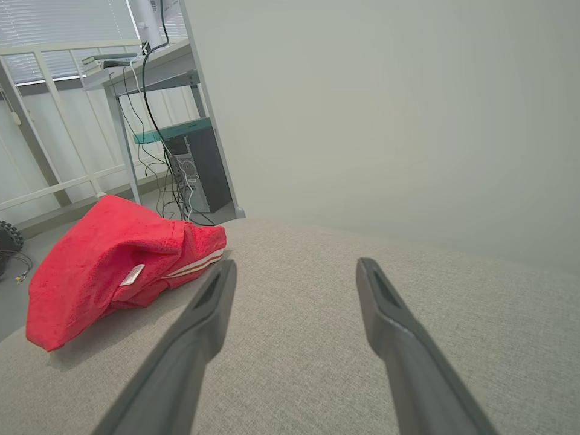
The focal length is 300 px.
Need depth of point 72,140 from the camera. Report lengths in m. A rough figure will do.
Maybe 2.18 metres.
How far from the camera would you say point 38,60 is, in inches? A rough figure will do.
It's 78 inches away.
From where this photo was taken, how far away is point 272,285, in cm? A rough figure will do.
33 centimetres, roughly.
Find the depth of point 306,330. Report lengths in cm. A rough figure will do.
The depth is 26 centimetres.
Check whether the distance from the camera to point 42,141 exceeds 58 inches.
yes
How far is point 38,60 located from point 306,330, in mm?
That's roughly 2634 millimetres.
